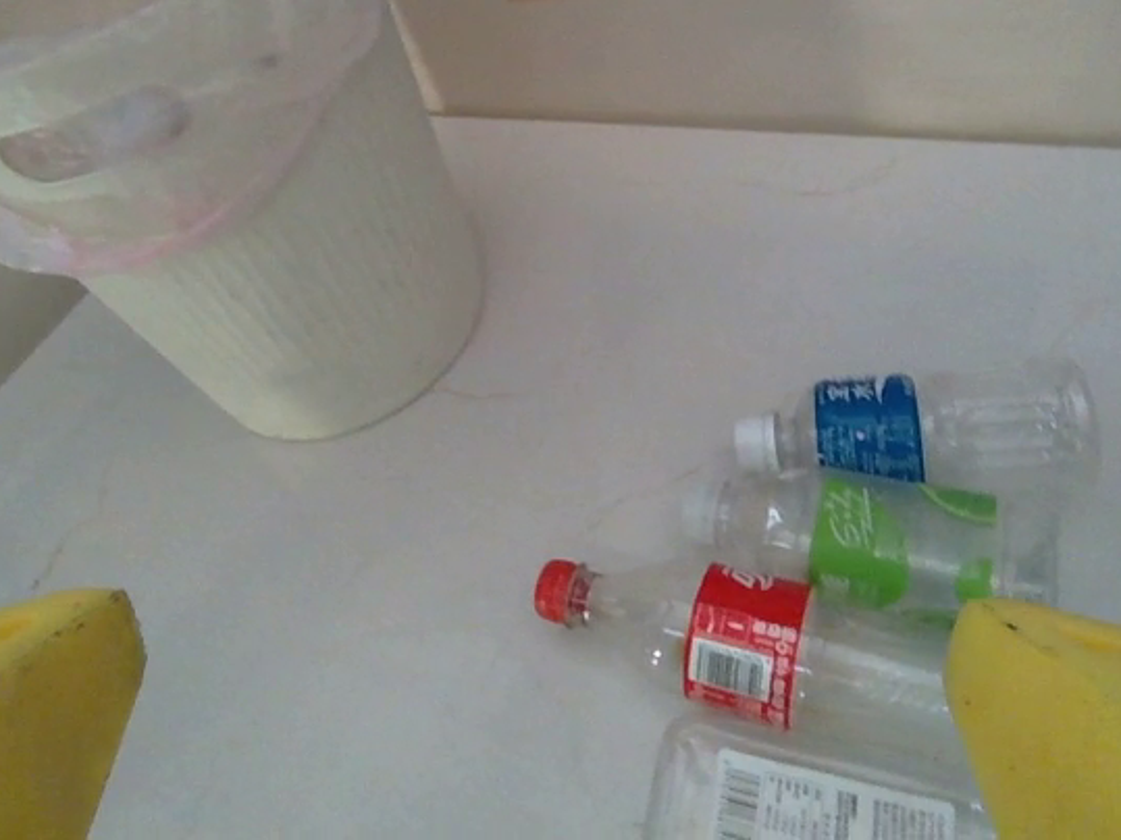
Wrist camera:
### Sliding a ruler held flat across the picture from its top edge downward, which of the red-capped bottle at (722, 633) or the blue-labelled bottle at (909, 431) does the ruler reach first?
the blue-labelled bottle

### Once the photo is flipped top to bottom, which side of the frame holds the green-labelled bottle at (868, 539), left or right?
right

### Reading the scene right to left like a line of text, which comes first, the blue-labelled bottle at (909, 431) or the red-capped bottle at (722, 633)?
the blue-labelled bottle

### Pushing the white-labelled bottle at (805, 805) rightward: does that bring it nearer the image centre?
no

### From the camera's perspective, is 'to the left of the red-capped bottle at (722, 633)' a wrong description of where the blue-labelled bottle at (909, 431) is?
yes

